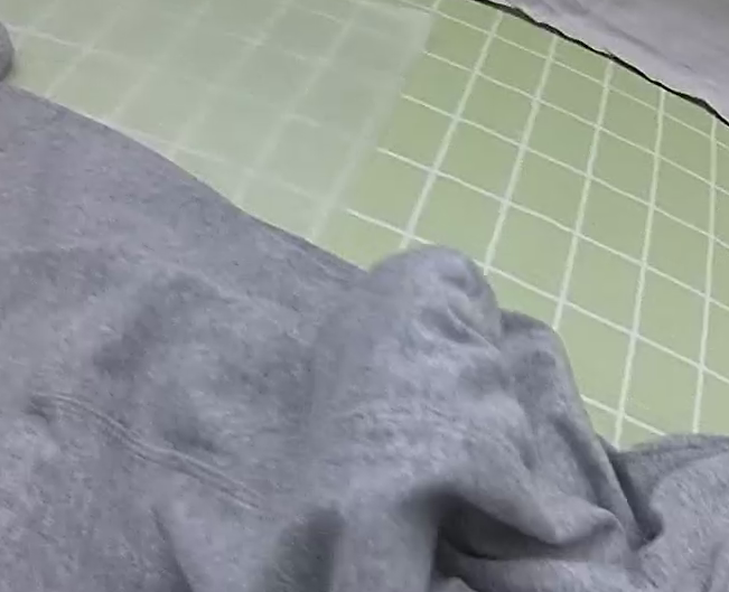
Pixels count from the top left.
Say the depth of the spot at pixel <438, 367>.
18.2 centimeters
Work out how far the spot at pixel <626, 329> is from the camera's viewpoint.
38.0 centimeters
What's the camera depth reading for the spot at pixel <25, 350>?
26.1 centimeters
